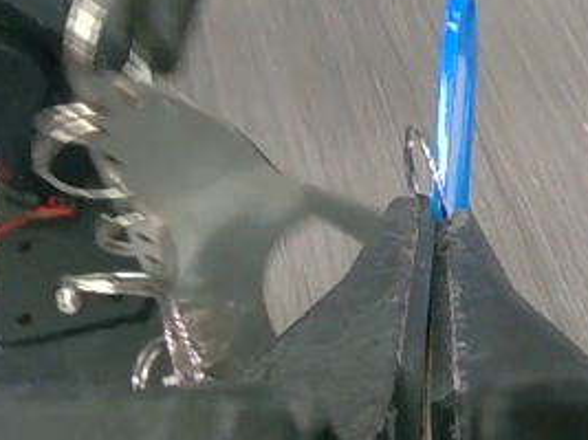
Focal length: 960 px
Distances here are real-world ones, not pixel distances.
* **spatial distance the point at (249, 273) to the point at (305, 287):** 0.24 m.
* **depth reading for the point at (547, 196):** 0.46 m.
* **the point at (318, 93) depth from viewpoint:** 0.52 m.
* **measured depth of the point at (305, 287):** 0.45 m.
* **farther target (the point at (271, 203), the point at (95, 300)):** The point at (95, 300).
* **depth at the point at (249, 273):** 0.20 m.
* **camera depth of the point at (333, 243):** 0.46 m.
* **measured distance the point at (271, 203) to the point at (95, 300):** 0.27 m.
